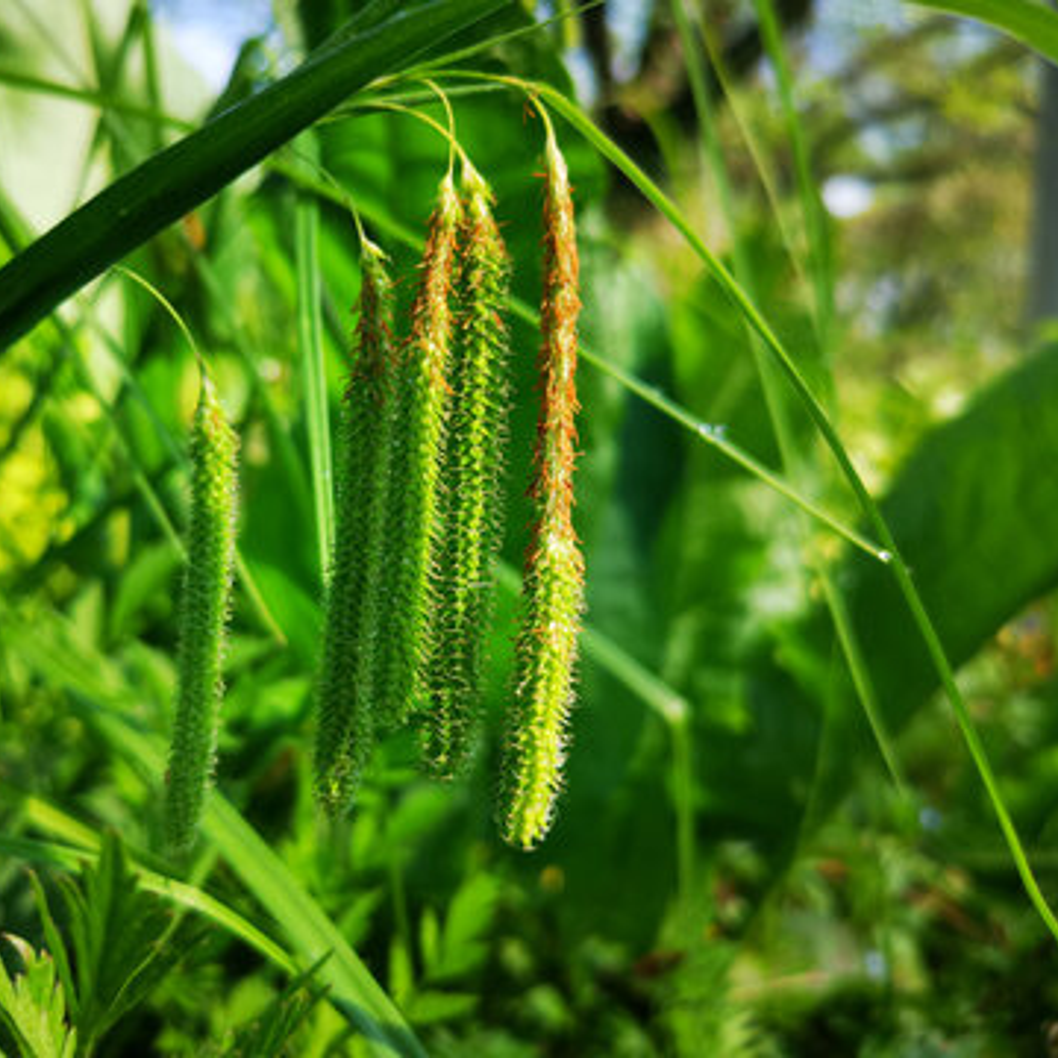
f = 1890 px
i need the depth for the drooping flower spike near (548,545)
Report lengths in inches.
6.1 in.

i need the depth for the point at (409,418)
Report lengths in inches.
6.0 in.

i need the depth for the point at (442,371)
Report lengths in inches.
6.0 in.

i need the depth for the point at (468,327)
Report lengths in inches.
6.1 in.

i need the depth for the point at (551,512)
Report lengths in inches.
6.0 in.

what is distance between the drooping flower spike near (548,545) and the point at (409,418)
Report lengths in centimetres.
1.5 cm.

